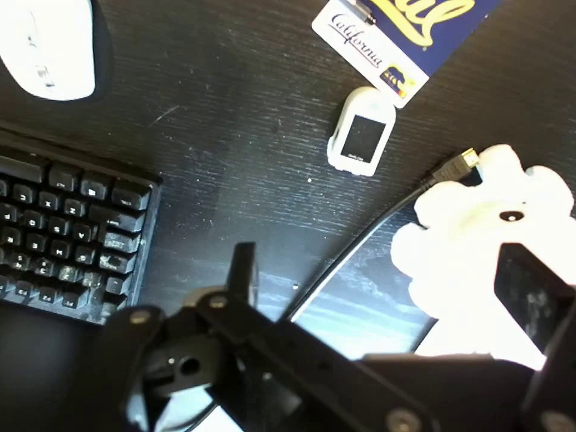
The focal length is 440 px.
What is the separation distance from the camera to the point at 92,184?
0.337 metres

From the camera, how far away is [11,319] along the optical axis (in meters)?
0.407

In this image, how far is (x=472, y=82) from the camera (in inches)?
13.04

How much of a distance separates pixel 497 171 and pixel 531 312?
0.218m

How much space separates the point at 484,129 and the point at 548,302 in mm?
252

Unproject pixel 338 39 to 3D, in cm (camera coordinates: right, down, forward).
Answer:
(3.6, -12.8, 31.9)

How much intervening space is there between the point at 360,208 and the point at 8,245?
11.33 inches

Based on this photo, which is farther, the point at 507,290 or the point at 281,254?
the point at 281,254

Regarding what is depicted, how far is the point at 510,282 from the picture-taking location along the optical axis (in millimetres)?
150

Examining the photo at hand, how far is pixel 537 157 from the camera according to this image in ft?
1.169

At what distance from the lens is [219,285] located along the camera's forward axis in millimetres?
413

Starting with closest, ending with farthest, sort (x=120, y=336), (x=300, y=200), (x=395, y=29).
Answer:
(x=120, y=336) < (x=395, y=29) < (x=300, y=200)

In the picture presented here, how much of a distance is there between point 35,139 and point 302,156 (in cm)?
21.2

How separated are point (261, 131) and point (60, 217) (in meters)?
0.170

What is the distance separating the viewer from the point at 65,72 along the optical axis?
317 millimetres

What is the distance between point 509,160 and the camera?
334 millimetres

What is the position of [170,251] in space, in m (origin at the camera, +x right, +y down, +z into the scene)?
(-0.106, 0.032, 0.399)

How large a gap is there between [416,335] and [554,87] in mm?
253

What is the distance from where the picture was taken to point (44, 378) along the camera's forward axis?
0.428m

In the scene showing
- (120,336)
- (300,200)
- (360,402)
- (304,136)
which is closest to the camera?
(360,402)

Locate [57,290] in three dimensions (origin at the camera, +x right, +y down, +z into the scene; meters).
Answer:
(-0.187, 0.061, 0.362)

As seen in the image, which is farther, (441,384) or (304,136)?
(304,136)

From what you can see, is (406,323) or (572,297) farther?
(406,323)
